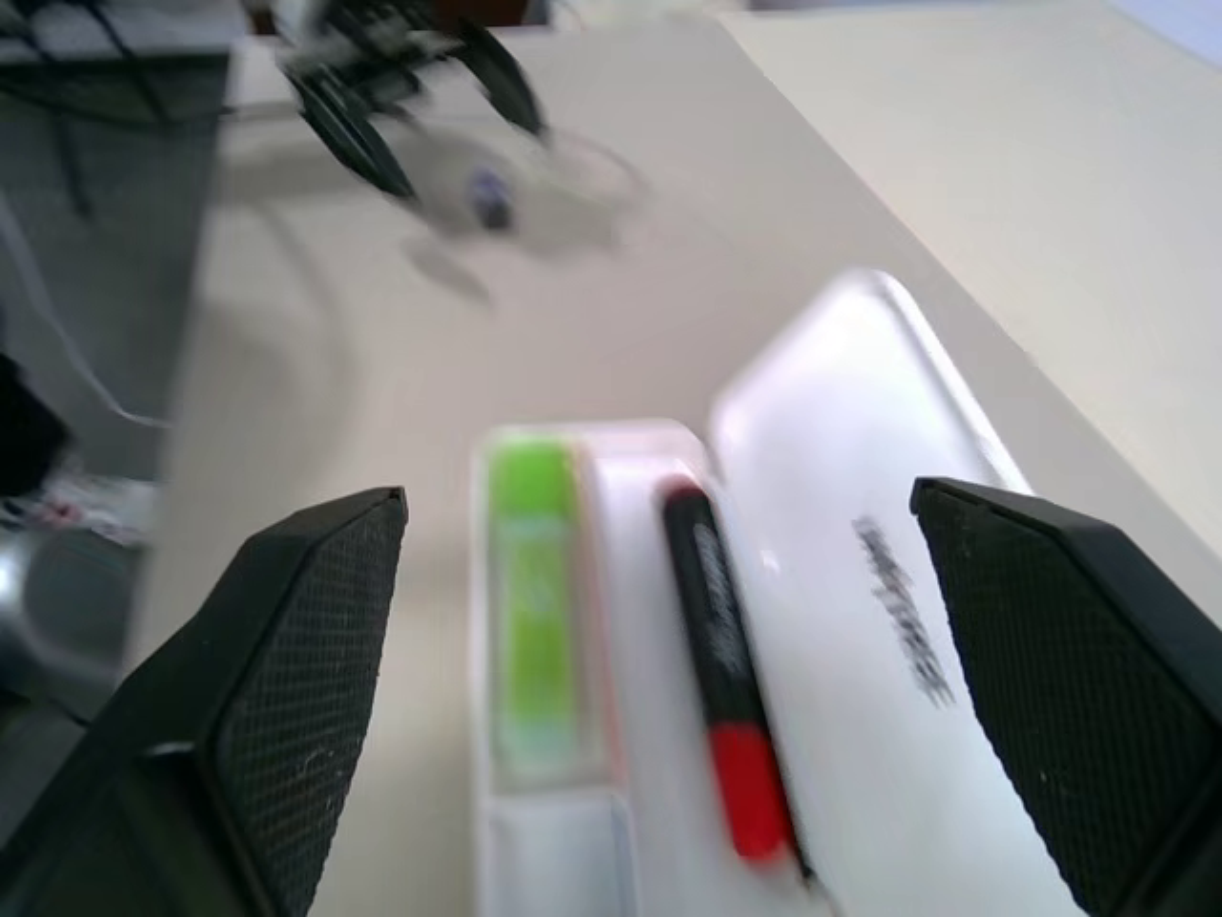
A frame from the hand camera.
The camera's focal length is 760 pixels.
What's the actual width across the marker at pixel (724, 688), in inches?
The marker at pixel (724, 688): about 0.7 in.
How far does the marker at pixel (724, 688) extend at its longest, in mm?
I'd guess 124 mm.
